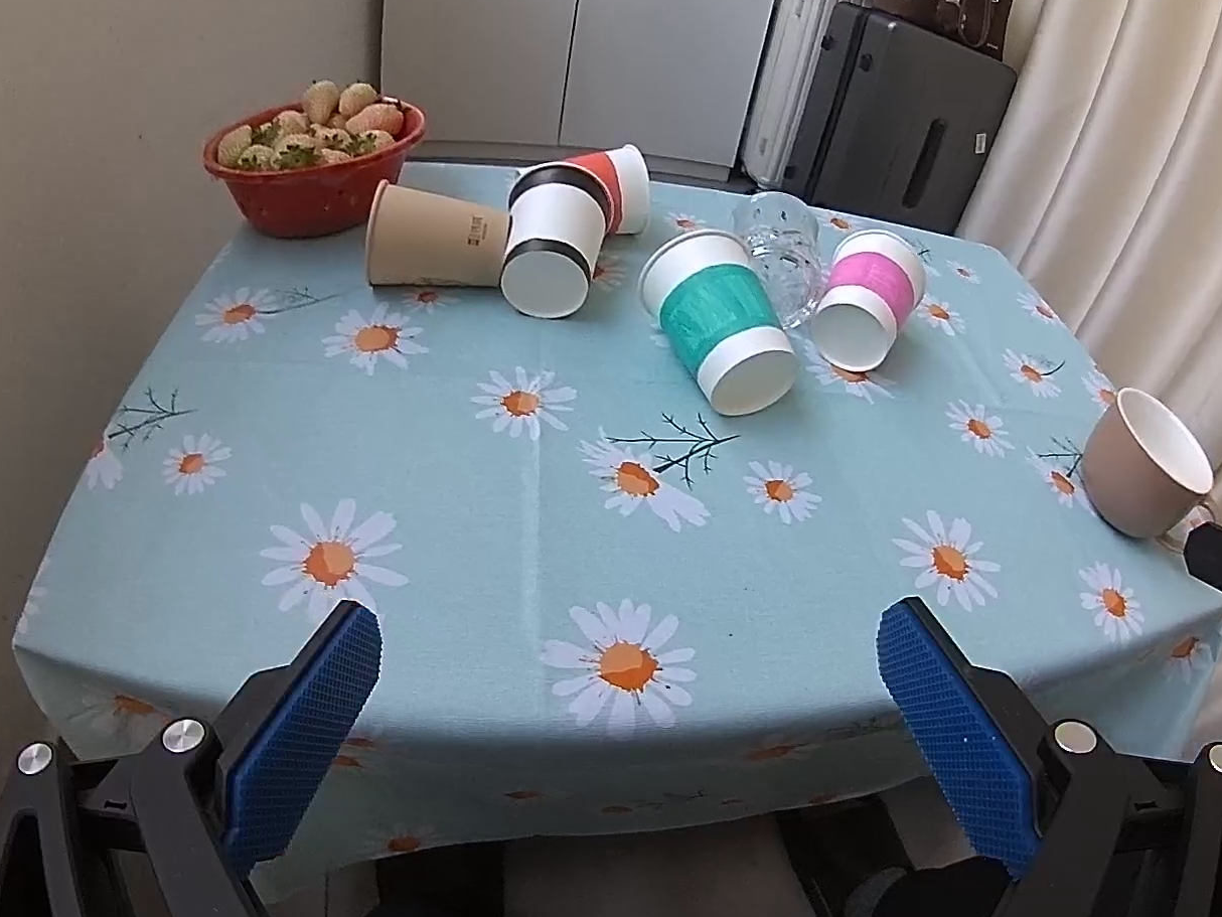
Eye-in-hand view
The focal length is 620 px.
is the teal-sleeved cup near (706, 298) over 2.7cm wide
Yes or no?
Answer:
Yes
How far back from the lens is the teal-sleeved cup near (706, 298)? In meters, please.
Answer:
0.337m
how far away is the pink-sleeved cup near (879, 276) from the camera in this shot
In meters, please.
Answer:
0.390m
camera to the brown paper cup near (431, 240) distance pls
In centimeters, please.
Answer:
35.9cm
